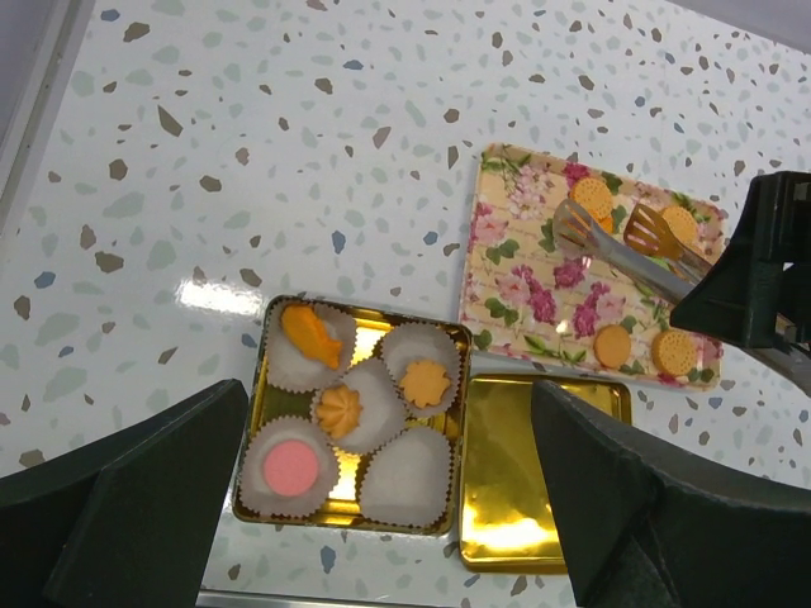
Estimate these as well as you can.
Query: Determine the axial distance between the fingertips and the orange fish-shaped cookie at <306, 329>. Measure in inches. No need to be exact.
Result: 7 in
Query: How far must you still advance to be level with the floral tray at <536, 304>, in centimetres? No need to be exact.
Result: 25 cm
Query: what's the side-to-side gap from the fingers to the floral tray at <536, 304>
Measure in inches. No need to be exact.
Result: 5 in right
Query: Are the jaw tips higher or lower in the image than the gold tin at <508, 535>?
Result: higher
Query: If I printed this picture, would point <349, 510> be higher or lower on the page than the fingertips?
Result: lower
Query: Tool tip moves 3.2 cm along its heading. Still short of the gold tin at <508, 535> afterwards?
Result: yes
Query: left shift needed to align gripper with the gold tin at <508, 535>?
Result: no
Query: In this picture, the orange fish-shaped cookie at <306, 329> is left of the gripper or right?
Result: left
